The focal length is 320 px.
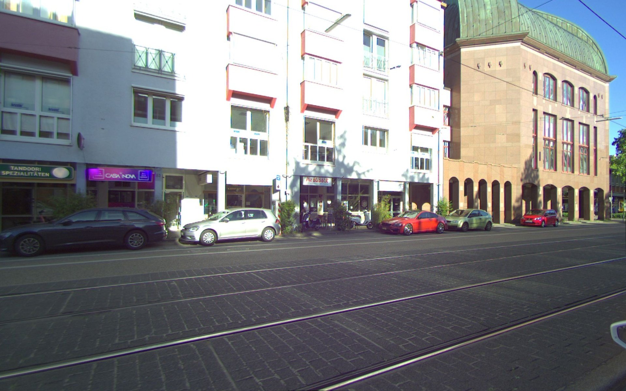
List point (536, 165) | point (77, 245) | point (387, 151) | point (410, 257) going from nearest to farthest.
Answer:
point (410, 257) < point (77, 245) < point (387, 151) < point (536, 165)

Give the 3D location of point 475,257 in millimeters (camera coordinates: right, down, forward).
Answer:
(4410, 1585, 8861)

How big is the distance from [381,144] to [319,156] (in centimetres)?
425

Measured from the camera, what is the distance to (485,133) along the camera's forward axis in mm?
29333

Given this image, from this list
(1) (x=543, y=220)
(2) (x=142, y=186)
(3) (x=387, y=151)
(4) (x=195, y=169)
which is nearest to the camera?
(4) (x=195, y=169)

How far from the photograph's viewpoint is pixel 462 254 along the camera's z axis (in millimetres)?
9409

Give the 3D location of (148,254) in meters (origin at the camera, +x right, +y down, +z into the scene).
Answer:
(-5.39, 1.75, 10.38)

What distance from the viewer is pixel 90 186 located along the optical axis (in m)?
15.5

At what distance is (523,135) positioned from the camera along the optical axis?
97.2ft

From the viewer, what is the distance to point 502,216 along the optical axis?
2893cm

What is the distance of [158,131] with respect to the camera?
1432cm

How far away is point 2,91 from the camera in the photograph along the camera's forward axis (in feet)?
39.2

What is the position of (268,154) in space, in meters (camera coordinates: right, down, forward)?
(-2.48, -2.19, 16.91)

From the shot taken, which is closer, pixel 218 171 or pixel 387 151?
pixel 218 171

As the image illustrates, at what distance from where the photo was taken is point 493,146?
29.1 m

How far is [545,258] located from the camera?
8736 millimetres

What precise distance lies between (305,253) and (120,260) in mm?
5315

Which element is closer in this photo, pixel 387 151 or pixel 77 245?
pixel 77 245

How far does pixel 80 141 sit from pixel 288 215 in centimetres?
952

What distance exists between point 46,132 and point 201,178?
6.84 m

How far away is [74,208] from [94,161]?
2.02 meters

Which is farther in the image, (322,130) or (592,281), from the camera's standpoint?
(322,130)

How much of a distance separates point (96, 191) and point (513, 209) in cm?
3101
